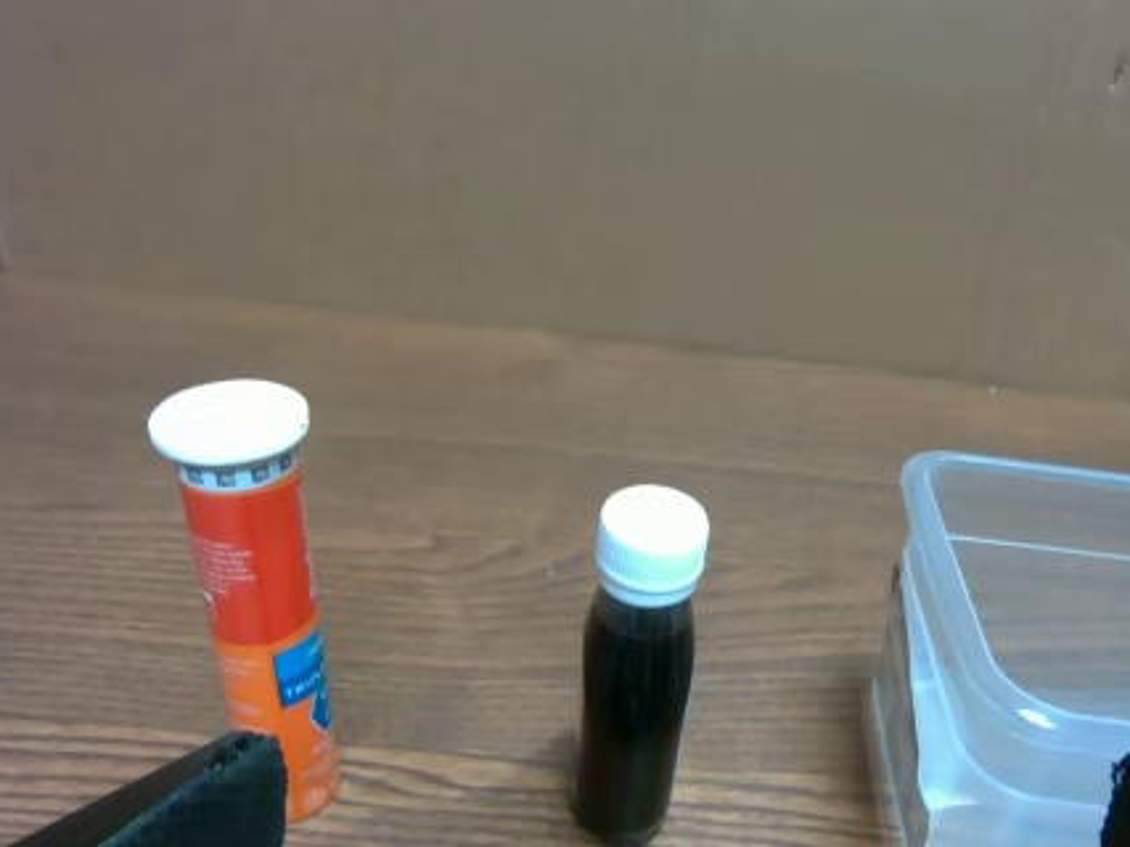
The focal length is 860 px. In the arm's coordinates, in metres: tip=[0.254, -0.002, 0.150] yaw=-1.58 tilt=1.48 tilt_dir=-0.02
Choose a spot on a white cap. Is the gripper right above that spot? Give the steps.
White cap: at (652, 541)
Spot straight below the gripper: below the picture
Offset right in the picture ≈ -0.003 m
Offset up in the picture ≈ 0.118 m
Picture right, in the arm's axes = (cos(yaw), sin(yaw)) = (cos(-1.58), sin(-1.58)) = (-0.009, -1.000)
Picture up, in the arm's axes = (-sin(yaw), cos(yaw)) = (1.000, -0.009)
Move = offset right × picture right + offset up × picture up = -0.003 × (-0.009, -1.000) + 0.118 × (1.000, -0.009) = (0.118, 0.002) m
New position = tip + move = (0.254, -0.002) + (0.118, 0.002) = (0.372, 0.000) m
Distance to move = √(0.118² + 0.002²) = 0.118 m
Lined up (within 0.02 m)? 0.118 ≥ 0.02, so no
